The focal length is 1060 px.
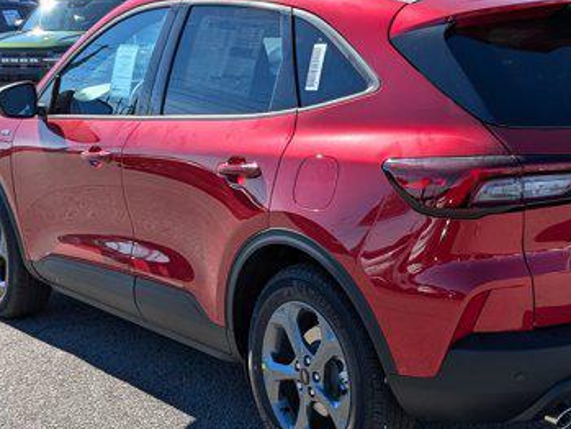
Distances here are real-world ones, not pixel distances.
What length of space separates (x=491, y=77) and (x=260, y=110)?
37.1 inches

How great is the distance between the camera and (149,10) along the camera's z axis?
15.5ft

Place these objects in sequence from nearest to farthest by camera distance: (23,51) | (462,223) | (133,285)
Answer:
(462,223) → (133,285) → (23,51)

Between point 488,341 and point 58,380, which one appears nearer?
point 488,341

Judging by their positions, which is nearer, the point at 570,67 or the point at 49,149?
the point at 570,67

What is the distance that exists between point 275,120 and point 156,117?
0.81 m

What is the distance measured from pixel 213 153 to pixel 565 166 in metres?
1.42

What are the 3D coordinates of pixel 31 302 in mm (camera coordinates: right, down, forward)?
(-1375, 477, 5820)

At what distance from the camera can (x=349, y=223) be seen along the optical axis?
3354 mm

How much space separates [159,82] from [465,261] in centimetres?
187

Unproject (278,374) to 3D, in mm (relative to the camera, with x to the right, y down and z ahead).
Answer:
(-24, 584, 3857)

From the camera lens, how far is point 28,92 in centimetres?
525

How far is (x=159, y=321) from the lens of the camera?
450 cm

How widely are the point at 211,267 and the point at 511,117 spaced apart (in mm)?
1395

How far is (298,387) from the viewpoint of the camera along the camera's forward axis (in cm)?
380

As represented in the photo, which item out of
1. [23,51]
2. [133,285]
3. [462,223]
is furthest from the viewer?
[23,51]

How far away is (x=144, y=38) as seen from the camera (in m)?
4.66

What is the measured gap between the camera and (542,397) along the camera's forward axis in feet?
10.3

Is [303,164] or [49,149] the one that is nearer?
[303,164]

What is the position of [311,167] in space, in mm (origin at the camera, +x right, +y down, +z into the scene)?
(88, -156, 3534)

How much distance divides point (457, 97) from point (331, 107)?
51 centimetres

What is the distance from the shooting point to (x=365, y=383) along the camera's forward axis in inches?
136

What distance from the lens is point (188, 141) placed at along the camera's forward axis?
13.6 ft
